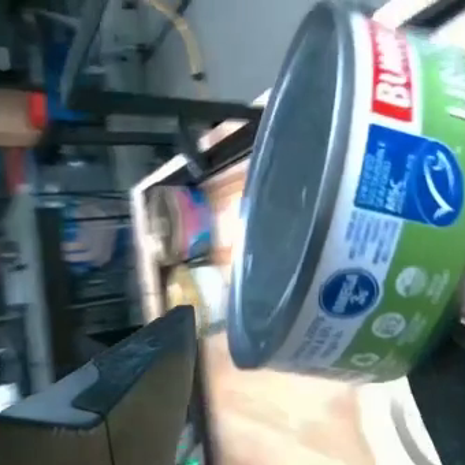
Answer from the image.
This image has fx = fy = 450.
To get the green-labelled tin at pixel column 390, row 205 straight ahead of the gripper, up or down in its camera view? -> Up
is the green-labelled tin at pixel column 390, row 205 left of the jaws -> No
